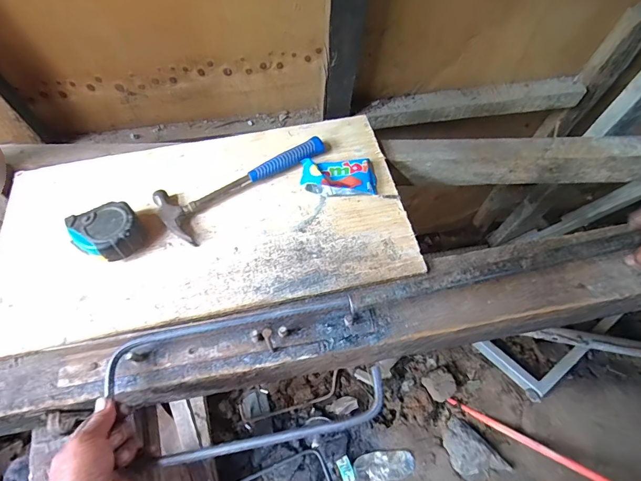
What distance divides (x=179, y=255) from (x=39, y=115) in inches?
18.40

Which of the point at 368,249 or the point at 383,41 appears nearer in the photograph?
the point at 368,249

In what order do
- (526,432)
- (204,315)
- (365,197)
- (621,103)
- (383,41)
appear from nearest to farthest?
(204,315)
(365,197)
(383,41)
(621,103)
(526,432)

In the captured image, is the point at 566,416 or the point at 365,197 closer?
the point at 365,197

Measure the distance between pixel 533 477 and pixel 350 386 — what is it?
56.7 cm

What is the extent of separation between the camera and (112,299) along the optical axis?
0.499 meters

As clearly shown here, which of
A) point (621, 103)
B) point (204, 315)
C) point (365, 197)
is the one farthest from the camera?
point (621, 103)

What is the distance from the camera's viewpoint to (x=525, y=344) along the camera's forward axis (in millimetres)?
1269

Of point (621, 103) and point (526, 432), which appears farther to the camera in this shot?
point (526, 432)

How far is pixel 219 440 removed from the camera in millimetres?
1171

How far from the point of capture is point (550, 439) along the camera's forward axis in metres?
1.127

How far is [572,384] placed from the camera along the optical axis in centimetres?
119.4

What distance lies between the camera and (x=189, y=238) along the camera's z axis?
544 mm

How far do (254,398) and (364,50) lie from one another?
1.087 meters

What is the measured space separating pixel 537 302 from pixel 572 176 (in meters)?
0.318

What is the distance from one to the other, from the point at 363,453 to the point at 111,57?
1171 millimetres

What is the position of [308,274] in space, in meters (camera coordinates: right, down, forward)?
(-0.016, 0.046, 0.514)

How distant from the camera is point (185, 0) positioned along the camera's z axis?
2.056ft

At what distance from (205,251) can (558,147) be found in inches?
24.04

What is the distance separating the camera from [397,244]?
21.22 inches

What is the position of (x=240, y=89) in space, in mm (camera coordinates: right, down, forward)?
(-160, -304, 771)

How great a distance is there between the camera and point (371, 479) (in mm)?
1092

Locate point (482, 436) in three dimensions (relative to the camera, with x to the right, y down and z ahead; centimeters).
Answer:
(48.2, 58.4, 113.9)
